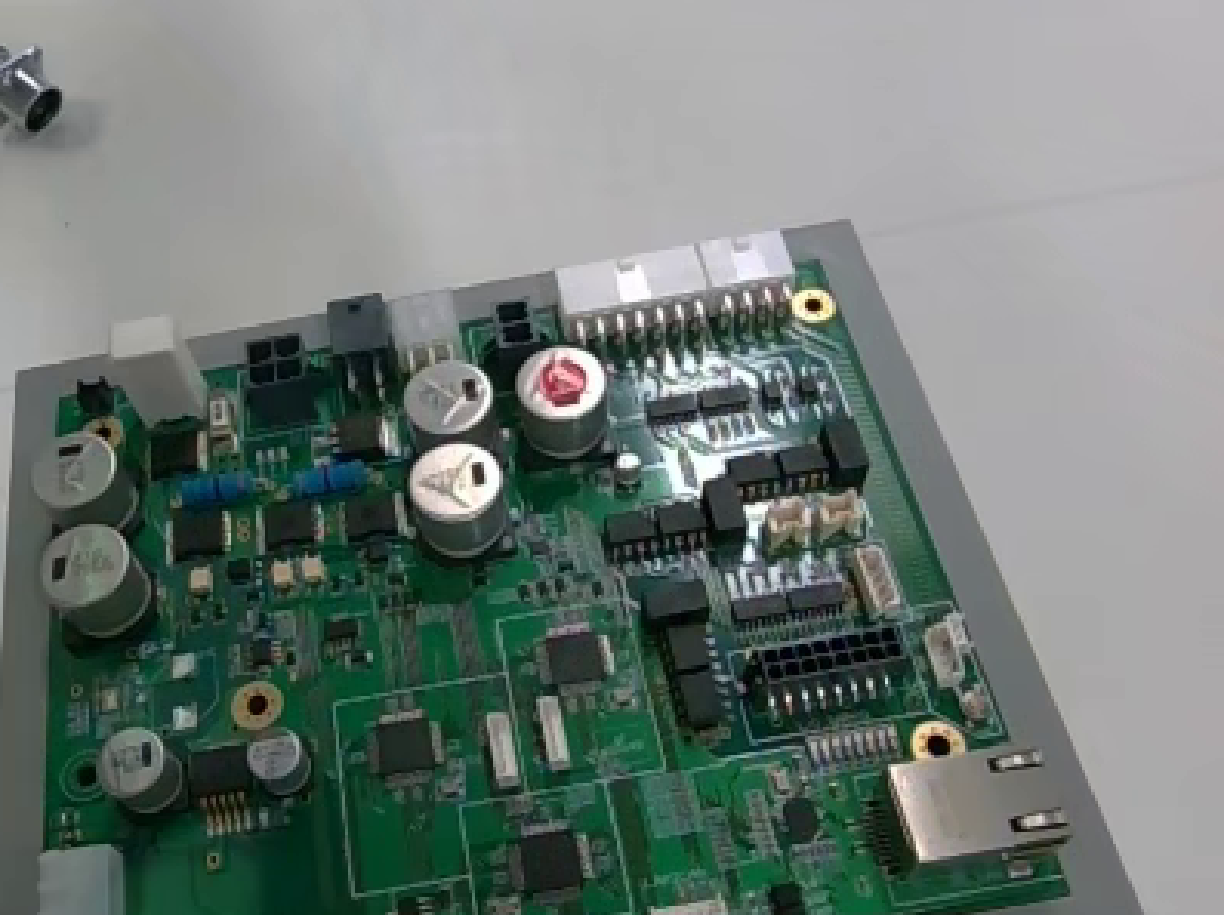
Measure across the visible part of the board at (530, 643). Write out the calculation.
Actual size ≈ 16.9 cm
Endpoints: (46, 726), (946, 573)
Apparent size = √((946 - 46)² + (726 - 573)²) = 913 px
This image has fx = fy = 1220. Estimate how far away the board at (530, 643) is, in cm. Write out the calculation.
Distance from the camera = focal length · actual size / apparent size = 1220 · 16.9 / 913 = 22.6 cm
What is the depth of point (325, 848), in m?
0.211
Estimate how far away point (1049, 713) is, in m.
0.205
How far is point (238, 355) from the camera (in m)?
0.263
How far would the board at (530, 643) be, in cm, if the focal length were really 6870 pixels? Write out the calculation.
Distance from the camera = focal length · actual size / apparent size = 6870 · 16.9 / 913 = 127.2 cm
